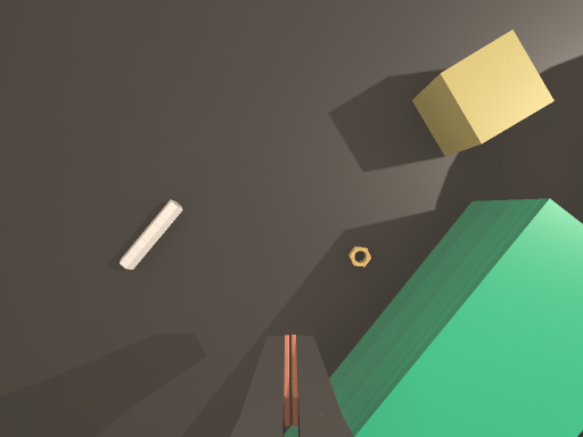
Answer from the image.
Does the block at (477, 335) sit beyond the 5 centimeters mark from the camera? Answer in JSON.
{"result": true}
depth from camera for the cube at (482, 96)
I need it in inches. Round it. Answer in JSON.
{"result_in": 5}
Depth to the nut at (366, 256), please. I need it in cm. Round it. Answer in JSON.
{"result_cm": 17}
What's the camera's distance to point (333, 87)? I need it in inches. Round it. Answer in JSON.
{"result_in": 7}
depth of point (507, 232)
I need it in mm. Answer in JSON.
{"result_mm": 125}
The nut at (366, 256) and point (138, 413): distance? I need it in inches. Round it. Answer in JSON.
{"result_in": 6}
